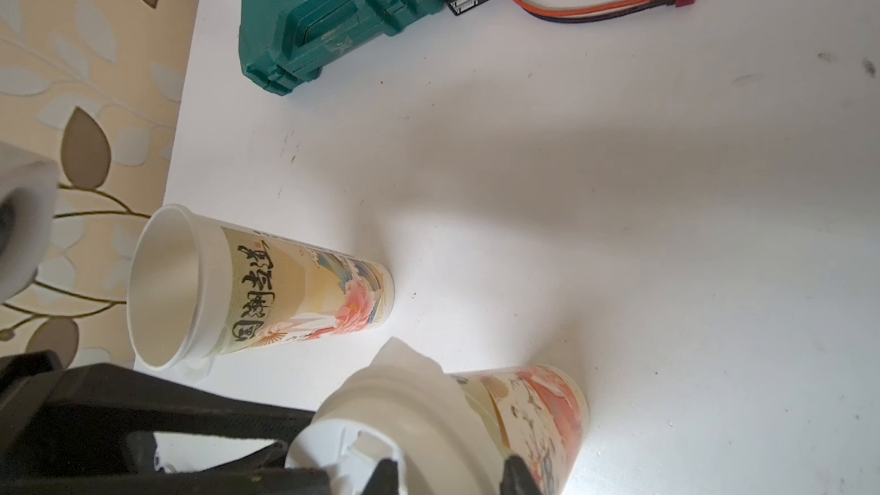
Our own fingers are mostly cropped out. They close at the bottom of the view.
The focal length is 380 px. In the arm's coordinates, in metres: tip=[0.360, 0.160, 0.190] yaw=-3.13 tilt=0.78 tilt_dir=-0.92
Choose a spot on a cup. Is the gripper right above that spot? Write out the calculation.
Cup: at (229, 287)
Spot straight below the gripper: (457, 472)
Offset right in the picture ≈ -0.154 m
Offset up in the picture ≈ 0.053 m
Picture right, in the arm's axes = (cos(yaw), sin(yaw)) = (cos(-3.13), sin(-3.13)) = (-1.000, -0.012)
Picture up, in the arm's axes = (-sin(yaw), cos(yaw)) = (0.012, -1.000)
Move = offset right · picture right + offset up · picture up = -0.154 · (-1.000, -0.012) + 0.053 · (0.012, -1.000) = (0.155, -0.051) m
New position = tip + move = (0.360, 0.160) + (0.155, -0.051) = (0.515, 0.109) m
Distance to move = √(0.155² + (-0.051)²) = 0.163 m
Lined up (within 0.02 m)? 0.163 ≥ 0.02, so no
